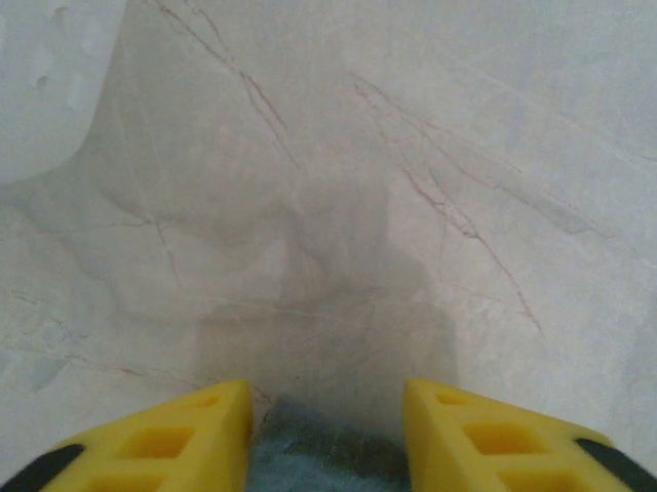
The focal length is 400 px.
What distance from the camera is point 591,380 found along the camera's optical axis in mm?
99

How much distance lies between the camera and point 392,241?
0.097 m

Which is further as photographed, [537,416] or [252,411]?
[252,411]

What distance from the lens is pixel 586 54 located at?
3.69 inches

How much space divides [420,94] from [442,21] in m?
0.018

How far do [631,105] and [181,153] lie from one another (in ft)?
0.353

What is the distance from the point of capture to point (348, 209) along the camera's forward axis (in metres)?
0.096

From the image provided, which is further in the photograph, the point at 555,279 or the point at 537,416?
the point at 555,279

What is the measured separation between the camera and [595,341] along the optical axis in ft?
0.322

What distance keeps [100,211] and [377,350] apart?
0.247 ft

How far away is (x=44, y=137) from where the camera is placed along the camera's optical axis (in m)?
0.095

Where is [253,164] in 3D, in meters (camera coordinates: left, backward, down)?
(0.017, -0.096, -0.020)

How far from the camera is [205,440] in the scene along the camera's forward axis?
0.211 feet

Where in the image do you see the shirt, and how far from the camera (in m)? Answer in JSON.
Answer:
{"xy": [318, 456], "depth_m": 0.101}

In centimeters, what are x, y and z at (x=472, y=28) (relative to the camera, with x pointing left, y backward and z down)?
(-3.5, -9.3, -5.1)

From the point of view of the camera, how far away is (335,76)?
94 millimetres

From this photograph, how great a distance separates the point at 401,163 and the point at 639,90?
0.192 ft

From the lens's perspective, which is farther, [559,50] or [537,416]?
[559,50]
